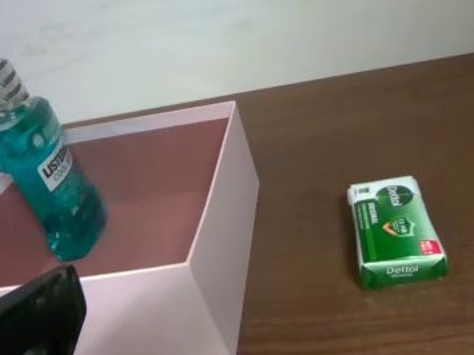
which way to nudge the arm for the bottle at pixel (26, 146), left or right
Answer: left
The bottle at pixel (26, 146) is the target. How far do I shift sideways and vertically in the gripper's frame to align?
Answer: left: 20.3cm, down: 7.7cm
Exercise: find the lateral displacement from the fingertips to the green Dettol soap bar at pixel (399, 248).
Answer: right: 7.2cm
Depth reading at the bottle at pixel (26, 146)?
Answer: 32.8cm
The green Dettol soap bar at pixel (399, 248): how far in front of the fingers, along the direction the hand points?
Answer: 15.9cm
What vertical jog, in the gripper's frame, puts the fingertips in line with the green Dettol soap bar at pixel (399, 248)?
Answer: down: 12.2cm
